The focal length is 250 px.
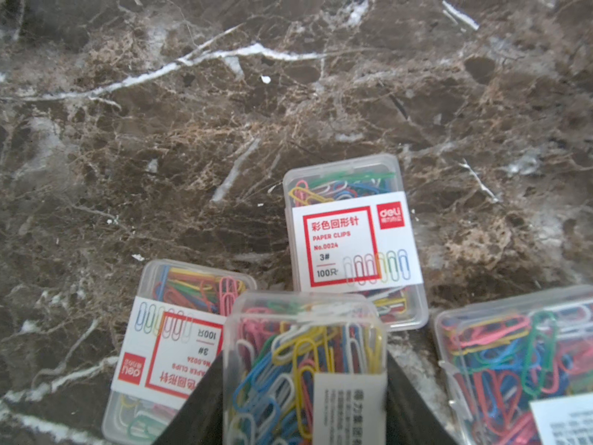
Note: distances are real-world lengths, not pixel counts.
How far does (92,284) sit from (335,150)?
0.498 ft

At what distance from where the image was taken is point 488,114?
0.430ft

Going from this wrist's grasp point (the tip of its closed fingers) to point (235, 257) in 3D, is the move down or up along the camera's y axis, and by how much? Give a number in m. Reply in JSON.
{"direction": "up", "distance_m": 0.033}

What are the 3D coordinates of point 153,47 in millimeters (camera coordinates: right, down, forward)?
(-94, -109, 166)

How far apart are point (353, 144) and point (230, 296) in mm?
97

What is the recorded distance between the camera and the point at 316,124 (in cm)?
14.2

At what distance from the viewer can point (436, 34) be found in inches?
5.65

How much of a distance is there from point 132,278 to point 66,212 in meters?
0.059

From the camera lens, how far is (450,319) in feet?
0.339

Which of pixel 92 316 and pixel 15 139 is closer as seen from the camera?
pixel 92 316

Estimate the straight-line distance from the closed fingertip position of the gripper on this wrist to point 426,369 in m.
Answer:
0.062

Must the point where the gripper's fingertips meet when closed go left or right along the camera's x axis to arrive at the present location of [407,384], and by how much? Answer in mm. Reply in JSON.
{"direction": "right", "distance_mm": 31}

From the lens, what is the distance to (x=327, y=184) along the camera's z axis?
110 millimetres

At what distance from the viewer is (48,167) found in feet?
0.518

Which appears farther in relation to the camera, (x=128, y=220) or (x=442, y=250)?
(x=128, y=220)

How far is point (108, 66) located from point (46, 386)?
7.12 inches

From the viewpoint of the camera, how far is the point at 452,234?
0.400ft

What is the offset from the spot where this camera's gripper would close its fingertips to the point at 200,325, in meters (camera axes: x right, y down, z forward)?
(-0.042, -0.010, 0.008)

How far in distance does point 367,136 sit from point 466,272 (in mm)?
81

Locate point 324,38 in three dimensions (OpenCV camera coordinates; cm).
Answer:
(1.7, -10.5, 15.2)

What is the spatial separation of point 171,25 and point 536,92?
22.3 centimetres

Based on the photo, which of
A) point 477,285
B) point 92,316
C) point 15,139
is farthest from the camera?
point 15,139

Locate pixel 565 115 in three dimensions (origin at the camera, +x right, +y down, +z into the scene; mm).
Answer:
(140, -52, 126)

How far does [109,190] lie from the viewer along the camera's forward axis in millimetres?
150

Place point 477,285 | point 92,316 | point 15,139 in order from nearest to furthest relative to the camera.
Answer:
point 477,285 → point 92,316 → point 15,139

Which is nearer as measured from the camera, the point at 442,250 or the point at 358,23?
the point at 442,250

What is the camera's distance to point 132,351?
0.105m
